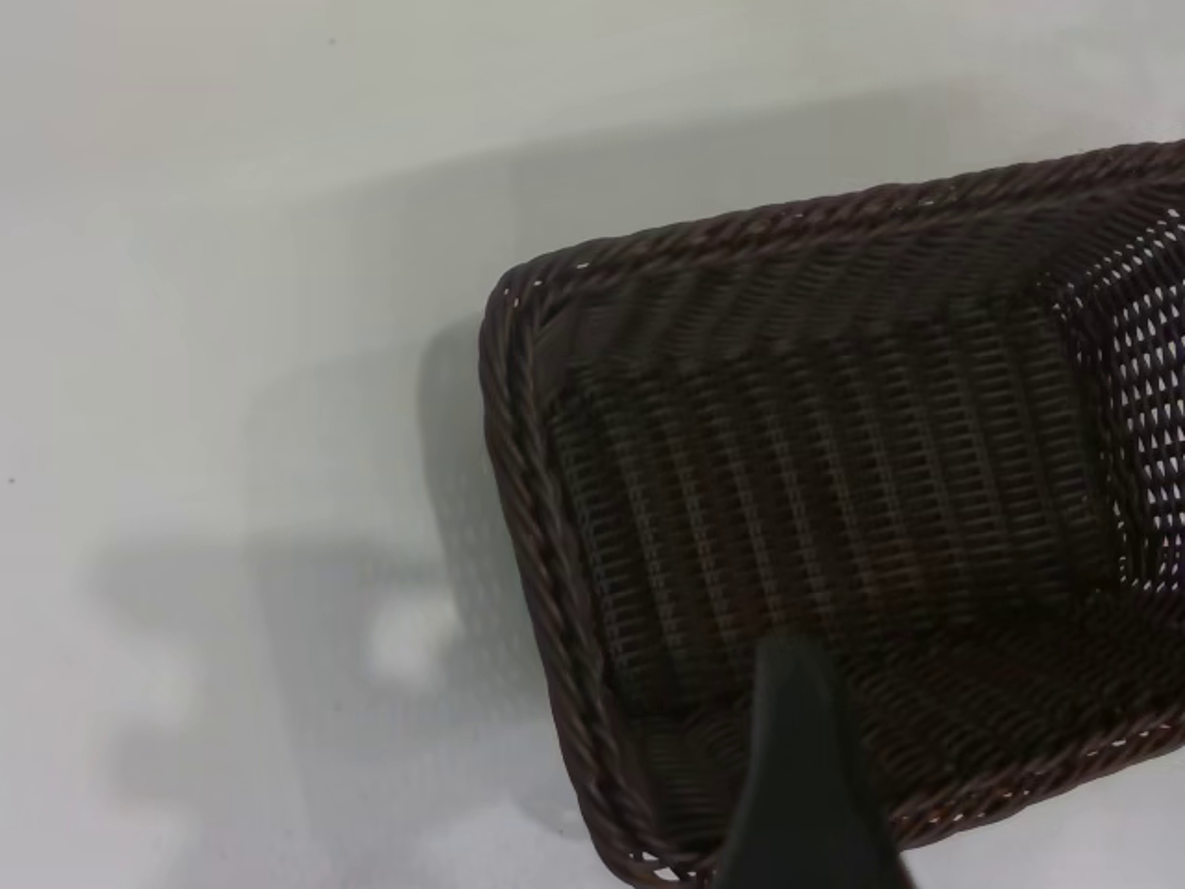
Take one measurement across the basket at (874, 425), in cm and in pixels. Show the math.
Actual size ≈ 20.5 cm
Edge pixels: (819, 201), (934, 839)
Size in pixels = sqrt((934 - 819)^2 + (839 - 201)^2) = 648 px
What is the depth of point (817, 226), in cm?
37.3
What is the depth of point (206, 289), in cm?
42.6
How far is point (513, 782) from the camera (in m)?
0.426
